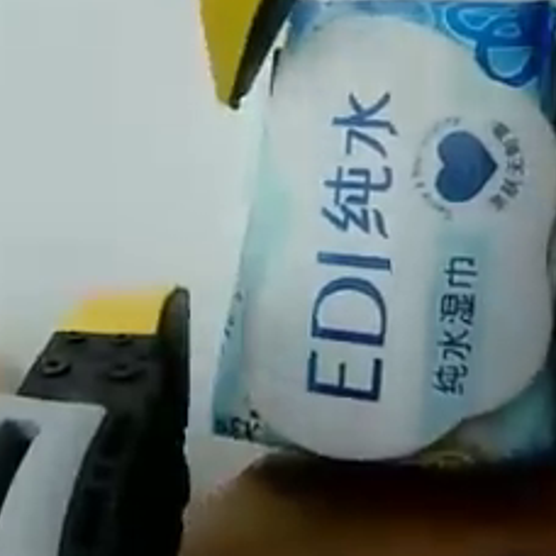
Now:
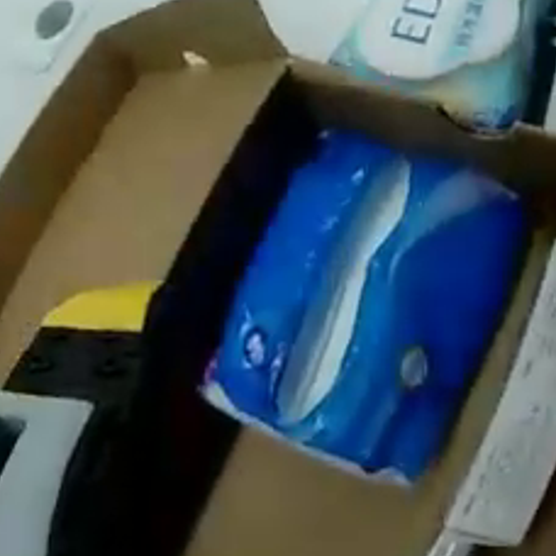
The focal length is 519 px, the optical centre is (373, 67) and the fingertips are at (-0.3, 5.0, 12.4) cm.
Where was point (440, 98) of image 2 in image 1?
[433, 461]
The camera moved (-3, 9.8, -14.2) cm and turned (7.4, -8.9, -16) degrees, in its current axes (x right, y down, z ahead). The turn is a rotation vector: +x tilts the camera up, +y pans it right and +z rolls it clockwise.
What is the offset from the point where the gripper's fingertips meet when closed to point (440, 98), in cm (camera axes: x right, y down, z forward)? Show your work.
Match in image 1: (433, 461)
Lens distortion: too large to triangulate
Depth by eye: about 22.9 cm
Right of the camera = (x - centre x) * depth / focal length = (440 - 373) * 22.9 / 519 = 3.0 cm
Down from the camera = (y - centre y) * depth / focal length = (98 - 67) * 22.9 / 519 = 1.4 cm
Offset = (right, down, depth) - fingertips = (3.0, 1.4, 22.9) - (-0.3, 5.0, 12.4) = (3.3, -3.6, 10.5) cm
Between the fingers? no
